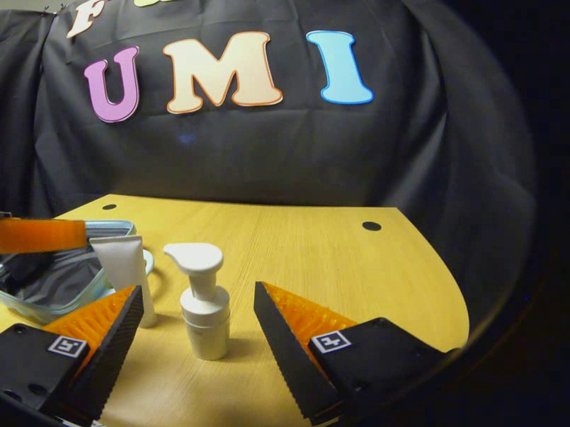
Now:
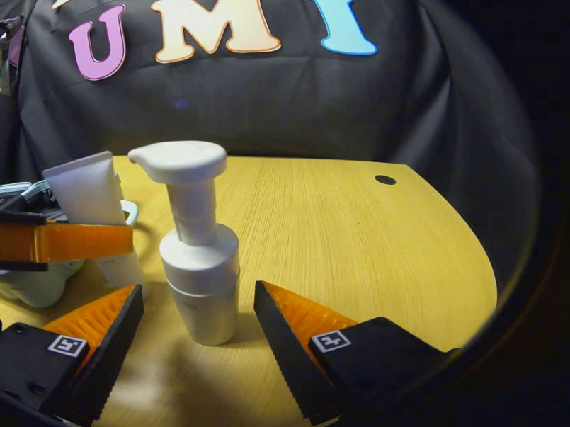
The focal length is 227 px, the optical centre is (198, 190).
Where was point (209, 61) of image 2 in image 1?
[216, 113]
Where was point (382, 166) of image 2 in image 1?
[372, 210]
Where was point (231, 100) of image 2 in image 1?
[234, 152]
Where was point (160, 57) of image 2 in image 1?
[171, 106]
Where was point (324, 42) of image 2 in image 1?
[323, 93]
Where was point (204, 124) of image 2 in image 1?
[210, 174]
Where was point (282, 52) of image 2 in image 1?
[284, 104]
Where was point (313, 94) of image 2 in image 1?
[310, 146]
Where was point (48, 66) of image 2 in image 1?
[63, 99]
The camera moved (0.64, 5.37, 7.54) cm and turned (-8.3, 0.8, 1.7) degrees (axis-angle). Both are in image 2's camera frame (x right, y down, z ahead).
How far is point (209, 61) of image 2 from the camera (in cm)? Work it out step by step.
Match in image 1: (216, 113)
Lens distortion: too large to triangulate
Depth by eye ~ 57.5 cm
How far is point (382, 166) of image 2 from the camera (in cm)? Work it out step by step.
Match in image 1: (372, 210)
Lens distortion: too large to triangulate
Depth by eye ~ 51.0 cm
